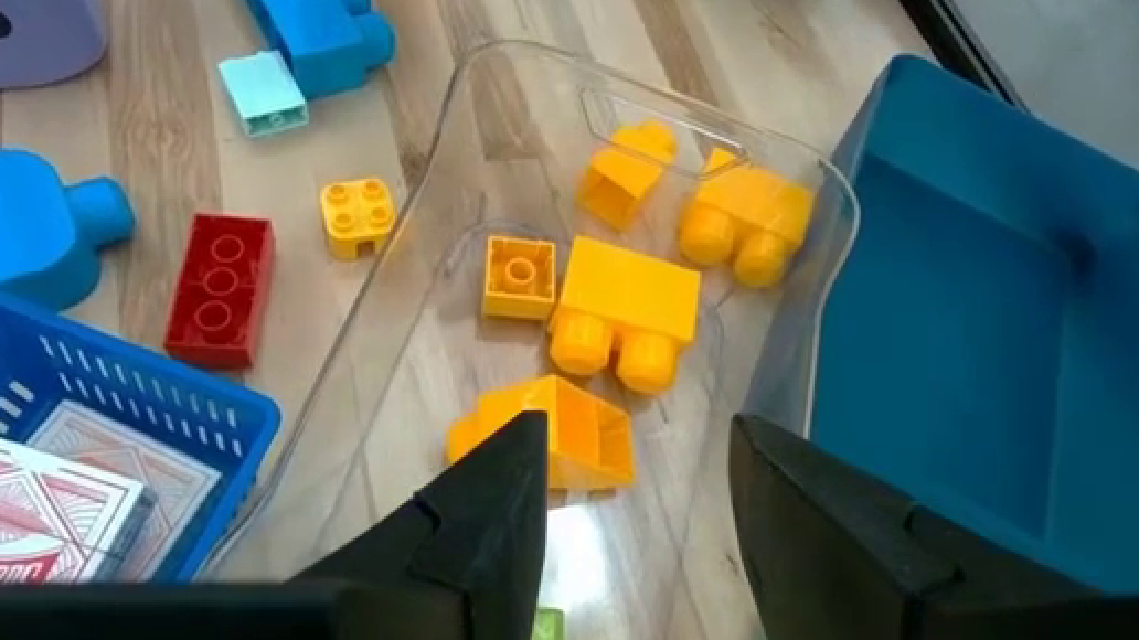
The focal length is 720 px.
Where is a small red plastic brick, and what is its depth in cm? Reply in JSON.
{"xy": [224, 281], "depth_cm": 30.5}
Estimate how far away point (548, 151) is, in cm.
40.6
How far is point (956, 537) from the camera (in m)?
0.067
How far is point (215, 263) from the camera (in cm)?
30.8
